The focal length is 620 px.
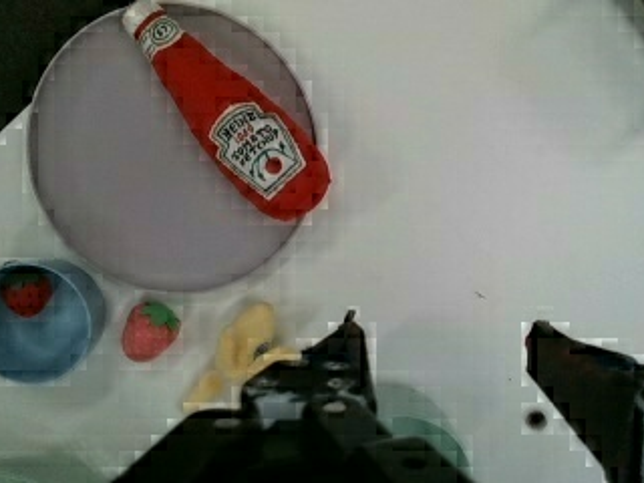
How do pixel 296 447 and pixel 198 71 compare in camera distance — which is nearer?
pixel 296 447

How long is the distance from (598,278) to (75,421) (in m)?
0.479

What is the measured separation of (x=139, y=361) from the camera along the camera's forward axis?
0.538 m

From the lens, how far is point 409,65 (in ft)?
1.829

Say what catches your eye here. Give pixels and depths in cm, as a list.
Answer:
- ketchup (236,125): 49.6 cm
- plate (113,202): 54.2 cm

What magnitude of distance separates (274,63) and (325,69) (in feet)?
0.149

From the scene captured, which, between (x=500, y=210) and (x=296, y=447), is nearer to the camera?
(x=296, y=447)

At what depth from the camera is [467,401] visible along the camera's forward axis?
54.9cm

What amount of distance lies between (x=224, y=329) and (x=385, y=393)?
153 millimetres

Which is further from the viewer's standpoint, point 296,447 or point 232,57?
point 232,57

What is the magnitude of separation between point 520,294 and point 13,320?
44.2cm

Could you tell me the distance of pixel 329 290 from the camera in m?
0.550

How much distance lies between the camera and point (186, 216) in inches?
21.55

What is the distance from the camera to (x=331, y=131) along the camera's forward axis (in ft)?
1.816

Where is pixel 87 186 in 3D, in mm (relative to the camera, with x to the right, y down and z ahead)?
(-202, -48, 538)

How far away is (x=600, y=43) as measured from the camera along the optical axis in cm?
56.4

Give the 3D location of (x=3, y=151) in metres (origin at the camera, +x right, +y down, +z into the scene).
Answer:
(-0.281, -0.079, 0.553)

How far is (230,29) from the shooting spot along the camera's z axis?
0.538 m
